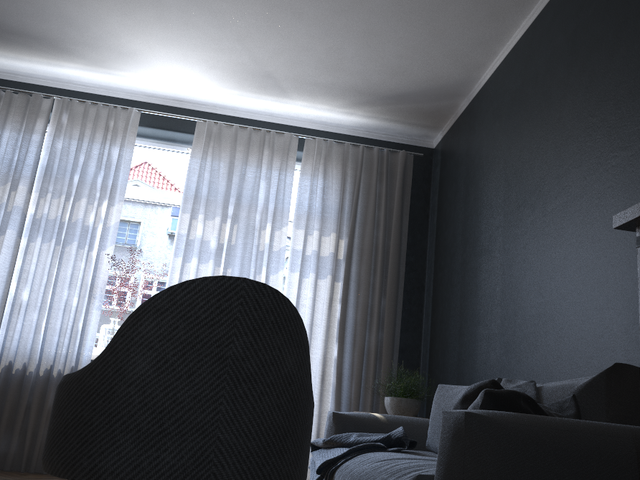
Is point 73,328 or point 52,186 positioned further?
point 52,186

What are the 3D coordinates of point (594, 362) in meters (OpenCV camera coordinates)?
(1.15, 0.51, 2.63)

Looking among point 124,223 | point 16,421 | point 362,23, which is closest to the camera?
point 362,23

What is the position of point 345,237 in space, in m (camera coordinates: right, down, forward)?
(0.21, -0.02, 5.12)

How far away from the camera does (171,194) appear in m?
5.39

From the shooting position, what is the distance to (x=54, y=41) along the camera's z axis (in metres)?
4.71

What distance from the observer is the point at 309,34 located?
4262 mm

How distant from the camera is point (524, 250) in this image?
346cm

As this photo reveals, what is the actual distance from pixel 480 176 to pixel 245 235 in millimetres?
1857

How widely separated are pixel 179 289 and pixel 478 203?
326 centimetres

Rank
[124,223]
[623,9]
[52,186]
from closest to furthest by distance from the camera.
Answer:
[623,9]
[52,186]
[124,223]

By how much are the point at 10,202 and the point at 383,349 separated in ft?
9.90

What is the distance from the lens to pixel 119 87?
5.29m

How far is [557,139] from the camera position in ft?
10.7

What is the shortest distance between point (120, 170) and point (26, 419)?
1.92 m

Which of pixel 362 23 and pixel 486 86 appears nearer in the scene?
pixel 362 23

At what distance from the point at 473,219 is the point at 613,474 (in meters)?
2.86

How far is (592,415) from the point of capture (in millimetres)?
2019

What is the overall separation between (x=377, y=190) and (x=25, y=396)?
9.96 ft

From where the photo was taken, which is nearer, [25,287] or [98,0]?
[98,0]

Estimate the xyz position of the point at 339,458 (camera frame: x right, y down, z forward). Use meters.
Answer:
(0.09, 1.01, 2.96)

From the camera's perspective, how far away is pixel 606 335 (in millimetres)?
2573

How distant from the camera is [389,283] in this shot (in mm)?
5032
